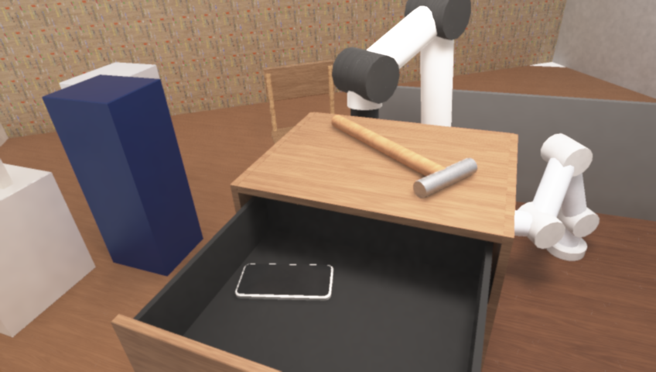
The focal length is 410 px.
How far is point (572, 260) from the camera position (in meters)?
1.18

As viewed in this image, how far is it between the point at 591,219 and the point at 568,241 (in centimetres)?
9.1

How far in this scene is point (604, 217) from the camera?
1343mm

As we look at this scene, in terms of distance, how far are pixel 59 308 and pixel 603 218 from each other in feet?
7.80

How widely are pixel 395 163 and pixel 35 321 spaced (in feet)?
6.88

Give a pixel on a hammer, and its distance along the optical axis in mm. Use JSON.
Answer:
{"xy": [411, 160], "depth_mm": 654}

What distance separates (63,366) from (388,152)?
181.5 centimetres

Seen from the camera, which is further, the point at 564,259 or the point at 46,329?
the point at 46,329

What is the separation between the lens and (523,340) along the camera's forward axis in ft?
3.17

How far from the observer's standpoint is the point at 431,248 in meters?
0.63

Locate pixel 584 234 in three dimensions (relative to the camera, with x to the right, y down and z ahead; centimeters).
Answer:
(71.0, 13.4, 113.9)

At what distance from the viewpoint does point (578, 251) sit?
116.3 centimetres

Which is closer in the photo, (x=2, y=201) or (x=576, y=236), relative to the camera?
(x=576, y=236)

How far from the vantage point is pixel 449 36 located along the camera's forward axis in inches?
36.76

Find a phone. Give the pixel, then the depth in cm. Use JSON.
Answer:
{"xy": [285, 282], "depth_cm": 62.1}

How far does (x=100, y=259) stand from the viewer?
2.33 m

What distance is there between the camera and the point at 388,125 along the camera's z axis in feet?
2.69

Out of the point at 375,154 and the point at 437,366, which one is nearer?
the point at 437,366

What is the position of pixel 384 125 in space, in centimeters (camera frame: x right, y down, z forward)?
(11.4, -12.1, 82.2)
